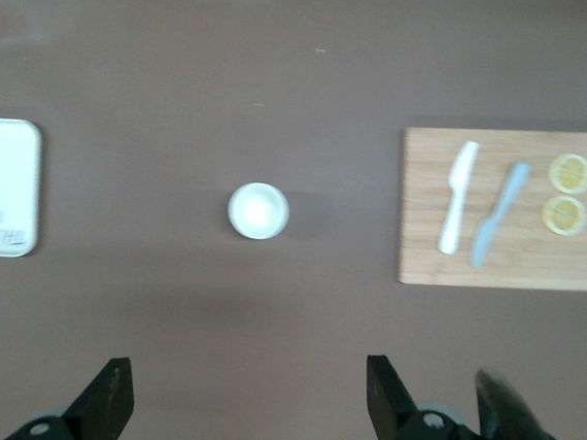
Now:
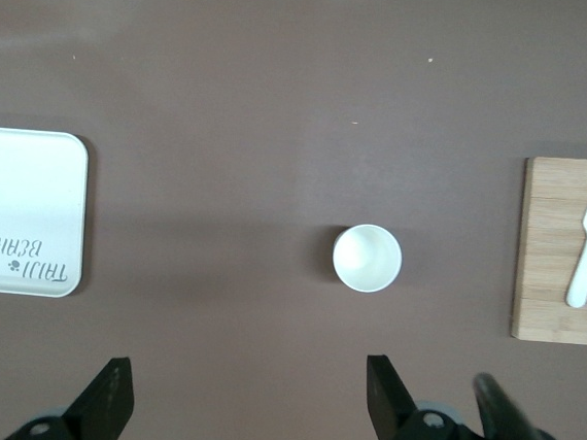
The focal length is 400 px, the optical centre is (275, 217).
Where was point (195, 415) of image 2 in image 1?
[133, 356]
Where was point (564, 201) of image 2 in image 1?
[434, 164]
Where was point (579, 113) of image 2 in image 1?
[446, 91]
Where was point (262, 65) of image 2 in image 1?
[181, 59]
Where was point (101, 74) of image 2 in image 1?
[50, 71]
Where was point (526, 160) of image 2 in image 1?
[402, 131]
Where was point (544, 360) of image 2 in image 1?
[426, 300]
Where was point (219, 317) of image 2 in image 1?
[152, 271]
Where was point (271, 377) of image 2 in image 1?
[196, 321]
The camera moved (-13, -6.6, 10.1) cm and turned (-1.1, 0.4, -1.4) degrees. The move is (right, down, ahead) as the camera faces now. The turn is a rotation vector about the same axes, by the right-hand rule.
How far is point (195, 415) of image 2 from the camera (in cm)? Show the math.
Match in image 1: (133, 356)
Lens distortion: small
With the camera's turn undone = (133, 356) rotated by (1.1, -0.4, 1.4) degrees = (128, 344)
Parallax in y = 344 - 415 = -71 px
Pixels from centre = 344 - 217 = 127 px
Depth = (focal length × move down - pixels from centre × move ahead) / parallax = (400 × (-6.6) - 127 × 10.1) / (-71) = (-2640 - 1282.7) / (-71) = -3922.7 / (-71) = 55.2 cm
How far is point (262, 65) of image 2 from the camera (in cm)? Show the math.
Match in image 1: (181, 59)
Lens distortion: small
With the camera's turn undone = (181, 59) rotated by (1.1, -0.4, 1.4) degrees = (181, 47)
Parallax in x = 181 - 262 = -81 px
Pixels from centre = 181 - 275 = -94 px
Depth = (focal length × move right - pixels from centre × move ahead) / parallax = (400 × (-13) - (-94) × 10.1) / (-81) = (-5200 - (-949.4)) / (-81) = -4250.6 / (-81) = 52.5 cm
